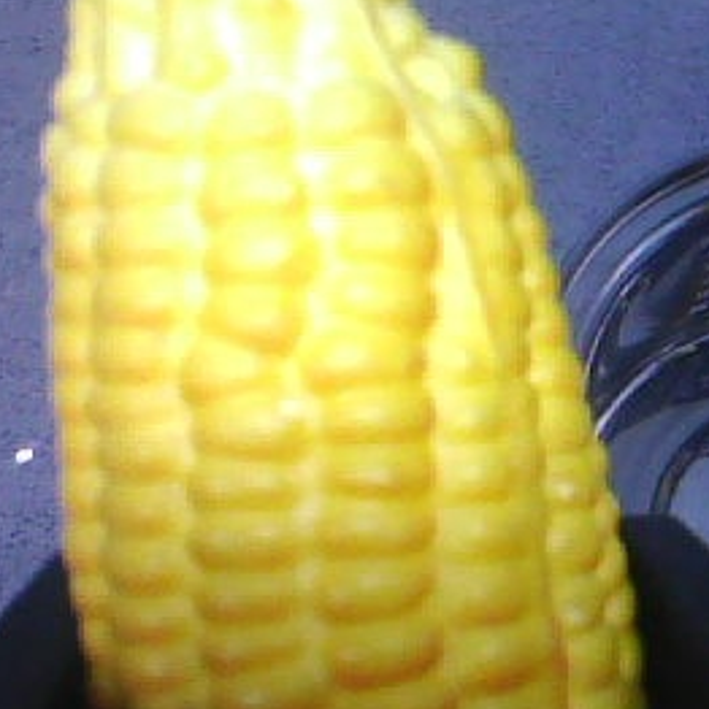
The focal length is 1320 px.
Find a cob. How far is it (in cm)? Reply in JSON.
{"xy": [350, 585], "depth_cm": 8.2}
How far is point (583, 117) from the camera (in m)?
0.62
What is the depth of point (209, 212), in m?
0.09
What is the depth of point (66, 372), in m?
0.09
